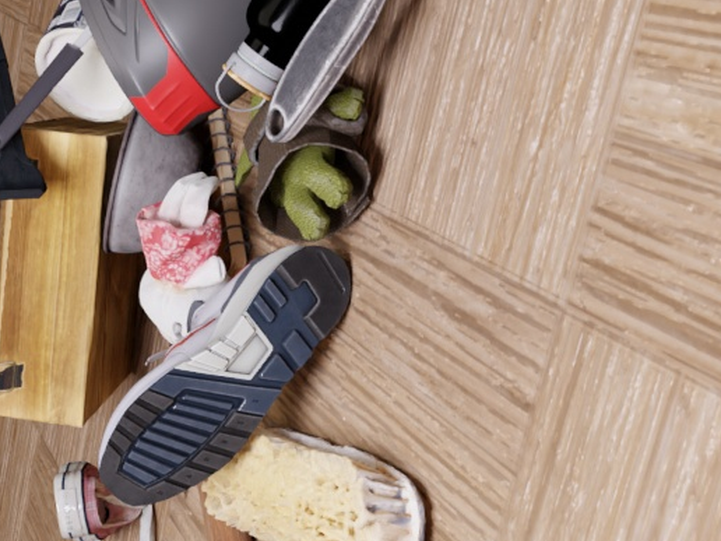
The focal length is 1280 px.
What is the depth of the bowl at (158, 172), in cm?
115.5
